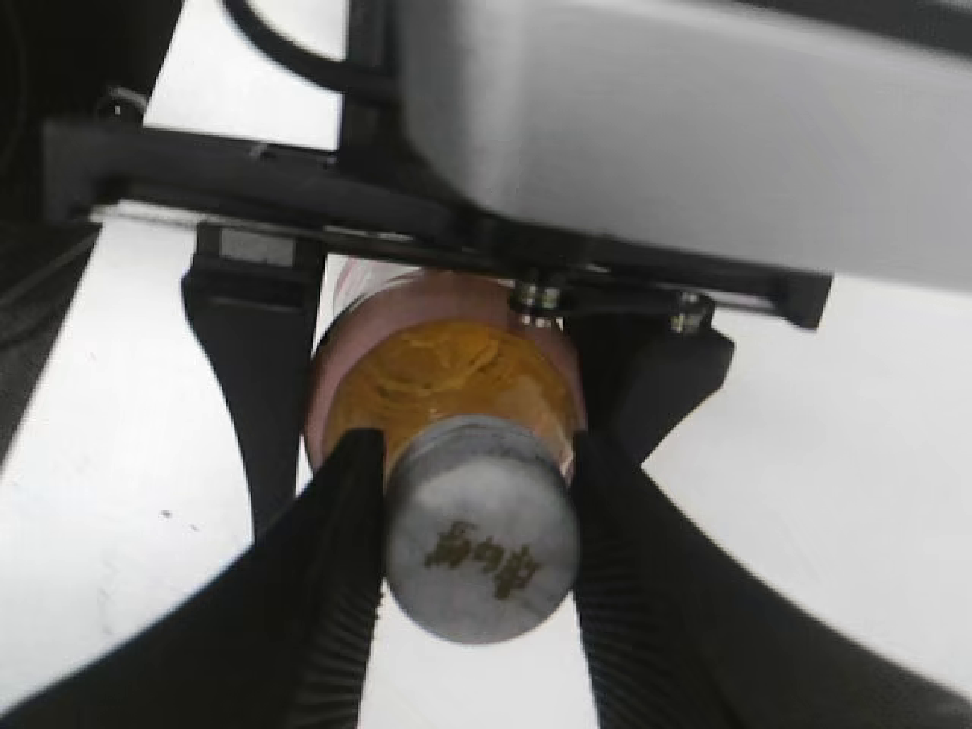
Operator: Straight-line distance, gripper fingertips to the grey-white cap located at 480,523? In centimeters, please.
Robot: About 2.0 cm.
